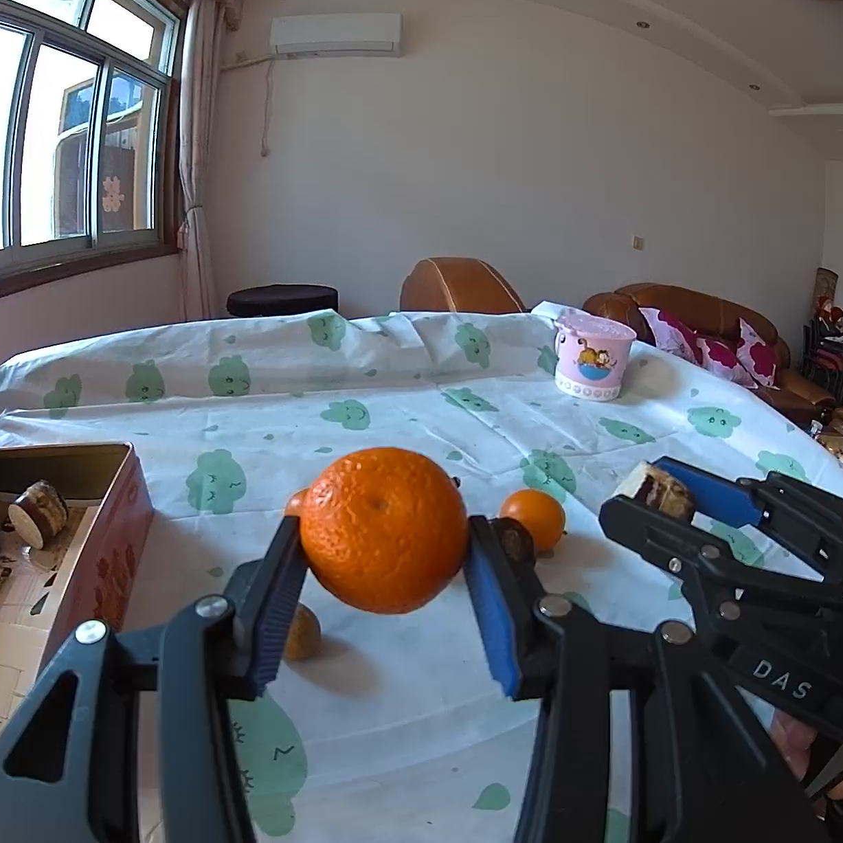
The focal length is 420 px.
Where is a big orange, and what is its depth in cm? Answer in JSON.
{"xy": [384, 529], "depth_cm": 9.8}
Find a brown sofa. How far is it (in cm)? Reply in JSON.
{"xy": [705, 321], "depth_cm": 219.7}
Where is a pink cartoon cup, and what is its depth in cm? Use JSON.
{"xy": [592, 356], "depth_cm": 42.7}
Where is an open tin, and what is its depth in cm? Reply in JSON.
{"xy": [118, 500], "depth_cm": 18.3}
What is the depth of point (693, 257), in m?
2.360
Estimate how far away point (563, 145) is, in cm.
208.4
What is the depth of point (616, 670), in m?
0.061
